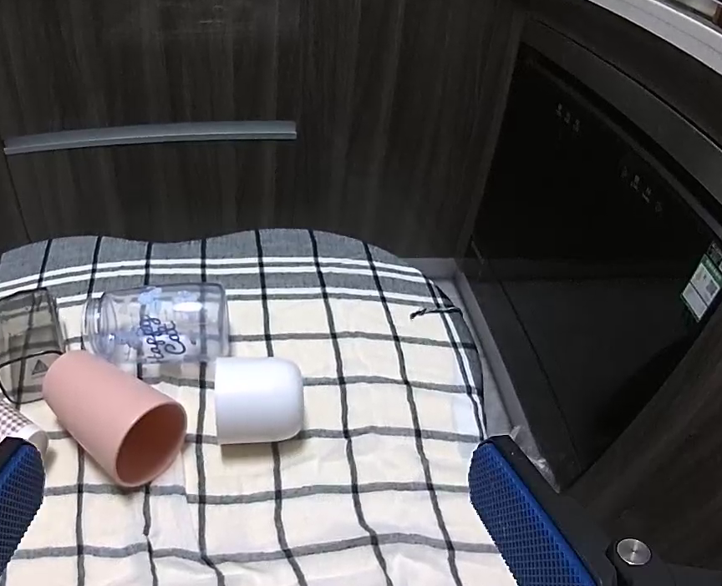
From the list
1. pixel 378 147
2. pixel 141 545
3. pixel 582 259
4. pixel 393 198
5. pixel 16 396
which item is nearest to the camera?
pixel 141 545

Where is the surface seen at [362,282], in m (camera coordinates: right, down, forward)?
(0.001, -0.011, 0.545)

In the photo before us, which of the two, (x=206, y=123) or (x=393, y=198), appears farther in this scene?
(x=393, y=198)

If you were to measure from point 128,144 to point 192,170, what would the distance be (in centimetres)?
13.8

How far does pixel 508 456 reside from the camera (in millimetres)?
103

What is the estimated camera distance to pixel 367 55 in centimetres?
85.5

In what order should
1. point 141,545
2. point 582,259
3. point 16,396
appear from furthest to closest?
point 582,259, point 16,396, point 141,545

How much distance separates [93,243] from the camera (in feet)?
1.758

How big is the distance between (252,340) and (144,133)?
23.78 inches

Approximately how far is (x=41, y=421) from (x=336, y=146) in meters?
0.763

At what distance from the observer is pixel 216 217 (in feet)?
3.372

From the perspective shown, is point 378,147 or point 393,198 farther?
point 393,198

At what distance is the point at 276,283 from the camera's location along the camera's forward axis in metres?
0.525

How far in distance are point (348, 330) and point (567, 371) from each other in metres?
0.478

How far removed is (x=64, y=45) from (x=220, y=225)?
49.1 cm

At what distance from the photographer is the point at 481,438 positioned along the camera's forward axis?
0.425m

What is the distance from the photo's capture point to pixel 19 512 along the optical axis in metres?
0.083

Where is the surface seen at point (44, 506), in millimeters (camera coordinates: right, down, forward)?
(-231, 165, 310)

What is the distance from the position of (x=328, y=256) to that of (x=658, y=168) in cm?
43.2

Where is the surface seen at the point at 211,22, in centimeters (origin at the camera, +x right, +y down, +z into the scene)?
(-23.2, -46.0, 75.5)

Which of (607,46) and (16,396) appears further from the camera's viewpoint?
(607,46)

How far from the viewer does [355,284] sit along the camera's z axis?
0.541 metres

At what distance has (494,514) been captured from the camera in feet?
0.335
